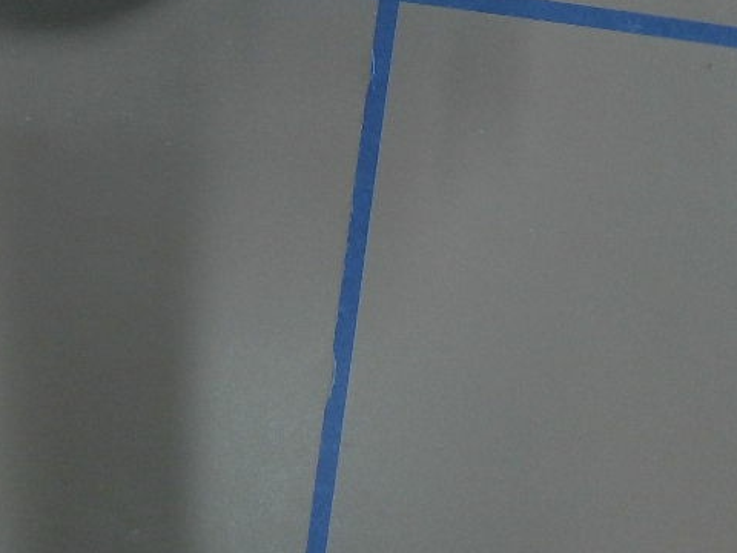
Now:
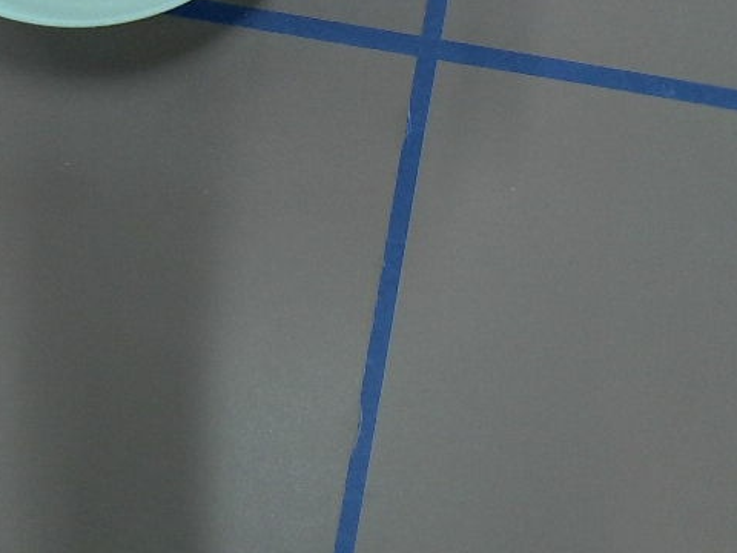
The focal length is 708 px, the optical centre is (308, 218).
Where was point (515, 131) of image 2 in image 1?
[480, 71]
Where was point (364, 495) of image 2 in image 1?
[341, 444]
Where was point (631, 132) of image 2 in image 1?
[599, 69]
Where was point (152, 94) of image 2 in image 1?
[111, 45]
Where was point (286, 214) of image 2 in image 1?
[251, 163]
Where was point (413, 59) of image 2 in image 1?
[375, 1]
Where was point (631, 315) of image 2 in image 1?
[604, 255]
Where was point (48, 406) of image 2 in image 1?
[19, 364]
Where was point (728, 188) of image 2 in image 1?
[699, 123]
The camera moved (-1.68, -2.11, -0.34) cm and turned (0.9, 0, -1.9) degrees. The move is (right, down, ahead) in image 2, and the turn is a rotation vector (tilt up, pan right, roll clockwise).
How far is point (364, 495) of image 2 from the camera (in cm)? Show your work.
Match in image 1: (341, 444)
Lens distortion: small
Corrected for the turn = (341, 444) rotated by (-0.9, 0, 1.9) degrees = (333, 457)
Shift in y = 457 - 495 = -38 px
Pixels from centre = 457 - 218 = 239 px
Depth = (focal length · move down - pixels from centre · move ahead) / shift = (708 · (-2.11) - 239 · (-0.34)) / (-38) = (-1493.88 - (-81.26)) / (-38) = -1412.62 / (-38) = 37.2 cm
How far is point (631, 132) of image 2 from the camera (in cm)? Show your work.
Match in image 1: (599, 69)
Lens distortion: small
Corrected for the turn = (599, 69) rotated by (-0.9, 0, 1.9) degrees = (603, 90)
Shift in y = 90 - 132 = -42 px
Pixels from centre = 90 - 218 = -128 px
Depth = (focal length · move down - pixels from centre · move ahead) / shift = (708 · (-2.11) - (-128) · (-0.34)) / (-42) = (-1493.88 - 43.52) / (-42) = -1537.4 / (-42) = 36.6 cm
